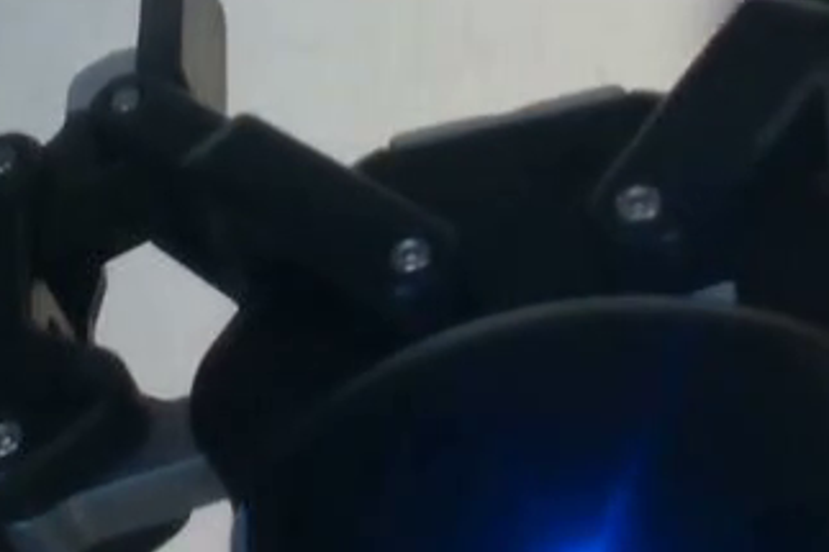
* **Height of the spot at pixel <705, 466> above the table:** 351 mm
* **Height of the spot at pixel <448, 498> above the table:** 351 mm
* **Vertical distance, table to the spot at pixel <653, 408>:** 346 mm
